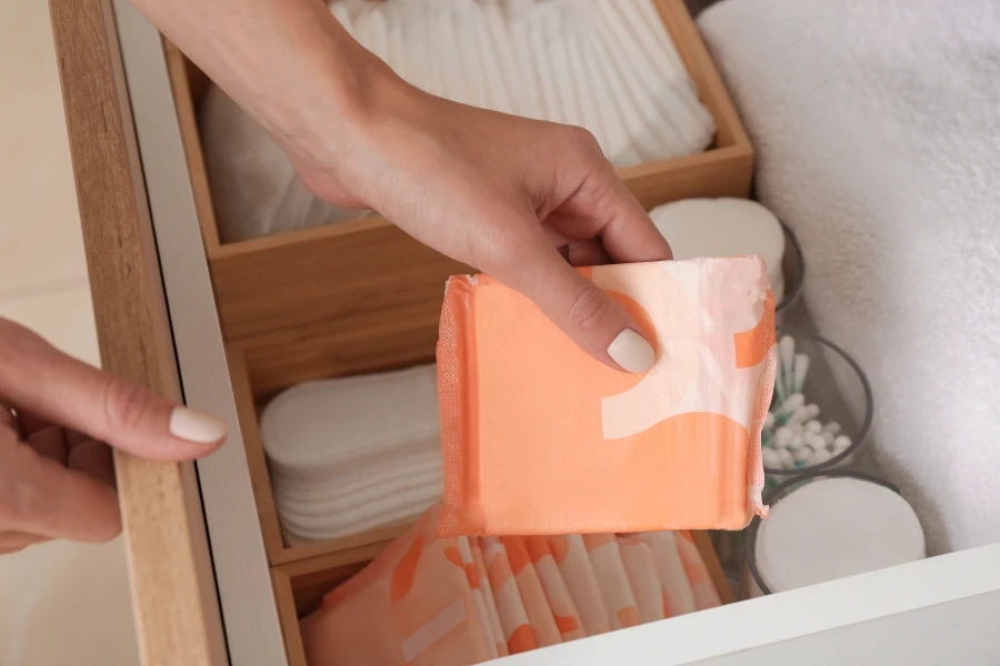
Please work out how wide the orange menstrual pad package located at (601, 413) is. 0.10 m or so.
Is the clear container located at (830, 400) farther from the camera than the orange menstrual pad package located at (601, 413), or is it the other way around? The clear container sits farther back.
